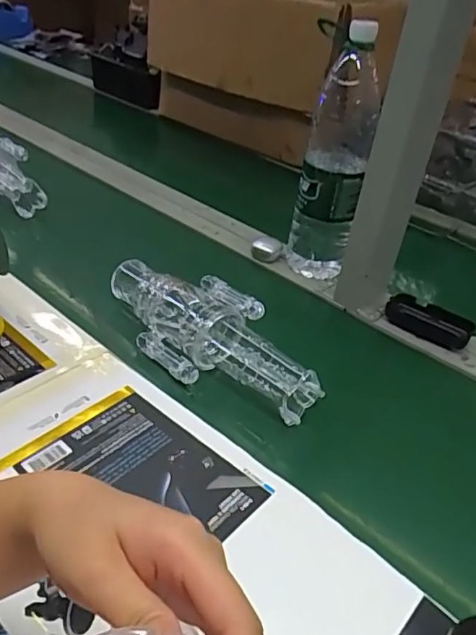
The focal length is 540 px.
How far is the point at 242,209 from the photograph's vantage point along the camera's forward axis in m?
1.186

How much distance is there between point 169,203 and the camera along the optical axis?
3.134 feet

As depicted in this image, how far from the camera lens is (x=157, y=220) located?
3.090ft

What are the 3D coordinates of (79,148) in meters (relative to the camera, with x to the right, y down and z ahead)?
(-0.347, -0.367, 1.180)

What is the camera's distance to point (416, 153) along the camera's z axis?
638 millimetres

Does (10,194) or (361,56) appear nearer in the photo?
(361,56)

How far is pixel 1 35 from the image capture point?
200.3 centimetres

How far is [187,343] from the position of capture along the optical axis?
2.005ft

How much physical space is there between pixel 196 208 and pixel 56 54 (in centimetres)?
119.4

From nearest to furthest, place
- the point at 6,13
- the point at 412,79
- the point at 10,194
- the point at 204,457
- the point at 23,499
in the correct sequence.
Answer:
1. the point at 23,499
2. the point at 204,457
3. the point at 412,79
4. the point at 10,194
5. the point at 6,13

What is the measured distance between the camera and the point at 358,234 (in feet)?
2.271

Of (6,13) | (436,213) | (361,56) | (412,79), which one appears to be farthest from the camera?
(6,13)

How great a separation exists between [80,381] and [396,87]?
1.489 feet

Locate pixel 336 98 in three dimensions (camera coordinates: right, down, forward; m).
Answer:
(0.117, -0.261, 0.662)

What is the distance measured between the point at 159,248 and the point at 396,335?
442 millimetres

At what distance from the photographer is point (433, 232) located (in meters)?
0.957

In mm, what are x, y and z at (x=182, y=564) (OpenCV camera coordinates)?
(-21, 92, 197)

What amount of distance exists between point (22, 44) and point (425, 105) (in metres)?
1.765

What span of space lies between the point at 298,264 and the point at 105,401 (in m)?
0.412

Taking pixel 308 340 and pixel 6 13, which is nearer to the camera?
pixel 308 340

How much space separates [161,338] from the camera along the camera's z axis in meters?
0.618

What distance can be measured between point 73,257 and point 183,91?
0.490 meters

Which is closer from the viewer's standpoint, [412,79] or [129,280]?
[412,79]
